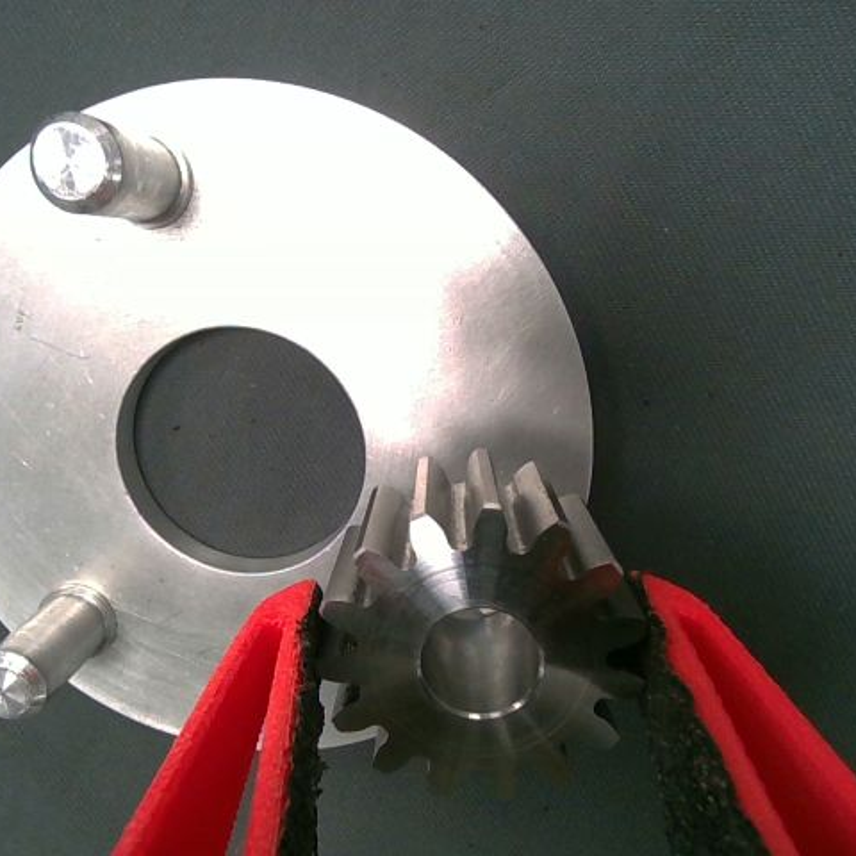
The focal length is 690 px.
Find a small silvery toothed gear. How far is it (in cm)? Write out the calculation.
Position in the image: (482, 607)
Edge pixels: (323, 616), (644, 626)
Size in the image = √((644 − 323)² + (626 − 616)²) = 321 px
Physical size ≈ 3.9 cm
Distance = focal length × physical size ÷ size in the image = 690 × 3.9 ÷ 321 = 8.4 cm
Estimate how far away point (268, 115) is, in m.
0.116
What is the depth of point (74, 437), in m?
0.133
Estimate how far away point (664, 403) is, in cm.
13.0
